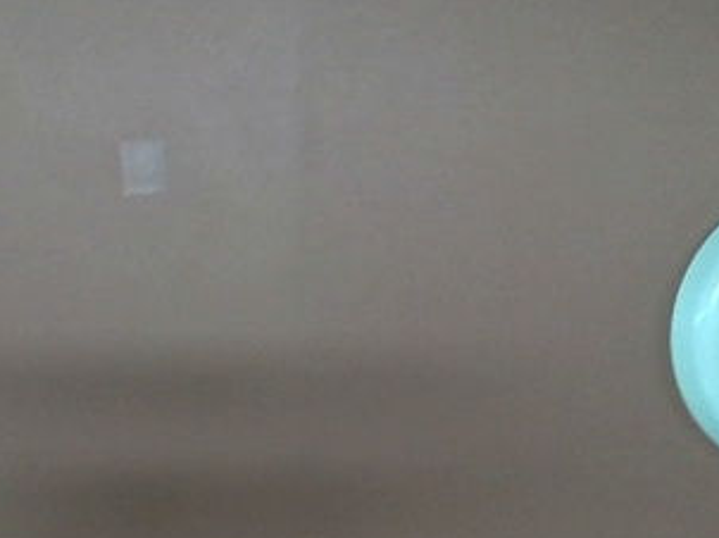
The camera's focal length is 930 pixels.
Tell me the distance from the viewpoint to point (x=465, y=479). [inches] 22.5 inches
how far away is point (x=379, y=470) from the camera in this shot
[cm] 56.3 centimetres
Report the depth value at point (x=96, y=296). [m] 0.528 metres
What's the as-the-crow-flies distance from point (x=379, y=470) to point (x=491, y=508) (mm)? 73 millimetres
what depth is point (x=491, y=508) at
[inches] 22.7 inches
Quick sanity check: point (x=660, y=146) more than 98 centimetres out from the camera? no
